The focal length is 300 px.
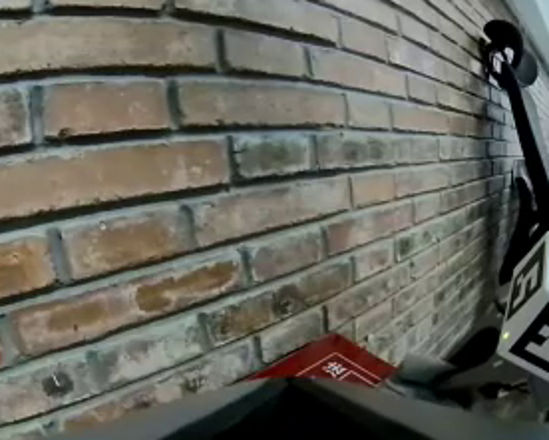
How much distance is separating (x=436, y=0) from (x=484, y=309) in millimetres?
1030

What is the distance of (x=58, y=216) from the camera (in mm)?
219

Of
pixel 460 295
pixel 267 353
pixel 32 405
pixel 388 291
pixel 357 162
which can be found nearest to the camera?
pixel 32 405

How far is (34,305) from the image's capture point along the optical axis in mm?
210

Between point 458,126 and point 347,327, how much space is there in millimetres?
549

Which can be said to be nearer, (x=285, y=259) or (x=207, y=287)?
(x=207, y=287)

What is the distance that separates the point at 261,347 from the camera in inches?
14.07

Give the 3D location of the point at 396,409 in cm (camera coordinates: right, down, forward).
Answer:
(3.5, 5.4, 7.3)

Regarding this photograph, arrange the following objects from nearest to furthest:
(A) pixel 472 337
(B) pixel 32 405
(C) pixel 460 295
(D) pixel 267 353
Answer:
(B) pixel 32 405 → (A) pixel 472 337 → (D) pixel 267 353 → (C) pixel 460 295

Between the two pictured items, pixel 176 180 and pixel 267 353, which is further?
pixel 267 353

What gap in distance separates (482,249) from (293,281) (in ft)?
2.579

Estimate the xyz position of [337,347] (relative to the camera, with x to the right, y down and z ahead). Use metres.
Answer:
(0.083, 0.169, 0.372)

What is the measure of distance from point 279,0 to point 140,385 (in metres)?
0.464

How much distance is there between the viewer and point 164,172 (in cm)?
27.0

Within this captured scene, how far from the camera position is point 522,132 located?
584 mm

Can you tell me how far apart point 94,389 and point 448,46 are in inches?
35.16

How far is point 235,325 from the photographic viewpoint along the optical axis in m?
0.333

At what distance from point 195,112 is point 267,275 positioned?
199 millimetres

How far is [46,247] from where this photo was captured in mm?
214

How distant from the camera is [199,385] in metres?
0.310

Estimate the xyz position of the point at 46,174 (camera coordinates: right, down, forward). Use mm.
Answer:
(-186, -39, 210)

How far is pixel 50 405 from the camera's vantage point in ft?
0.706

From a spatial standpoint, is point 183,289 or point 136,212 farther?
point 183,289
